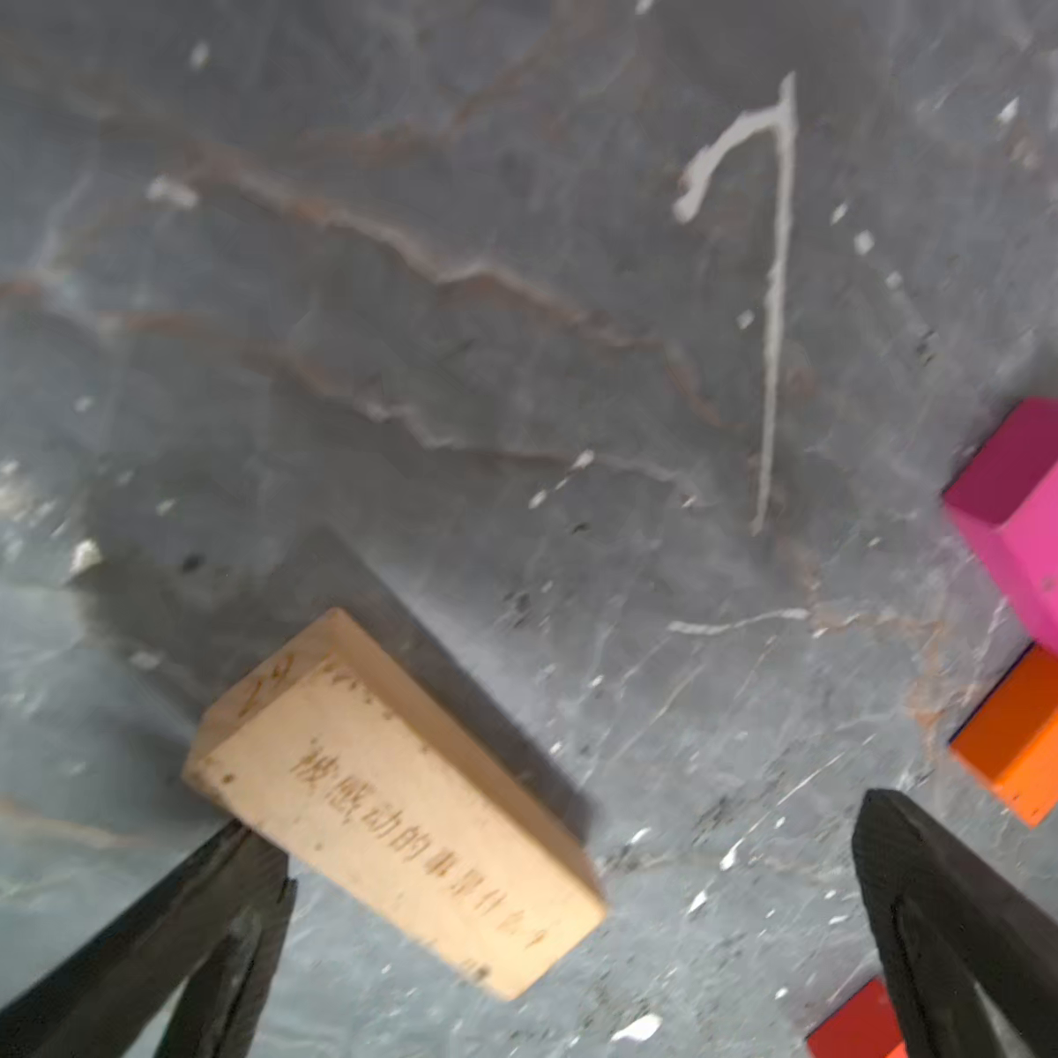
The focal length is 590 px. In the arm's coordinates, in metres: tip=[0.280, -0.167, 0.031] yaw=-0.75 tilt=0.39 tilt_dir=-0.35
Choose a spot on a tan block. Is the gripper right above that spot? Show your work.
Tan block: at (391, 796)
Where the gripper would land: (538, 753)
Gap right in the image ≈ -0.027 m
Gap up in the image ≈ 0.010 m (as if seen from straight overhead; perspective puts the point's pixel below the landing spot)
Image right, in the arm's axes = (cos(yaw), sin(yaw)) = (cos(-0.75), sin(-0.75)) = (0.732, -0.682)
Image up, in the arm's axes = (-sin(yaw), cos(yaw)) = (0.682, 0.732)
Move = gap right × image right + gap up × image up = -0.027 × (0.732, -0.682) + 0.010 × (0.682, 0.732) = (-0.013, 0.026) m
Goal = tip + move = (0.280, -0.167) + (-0.013, 0.026) = (0.267, -0.141) m
Length of the move = √((-0.013)² + 0.026²) = 0.029 m
Lined up (within 0.02 m)? 0.029 ≥ 0.02, so no
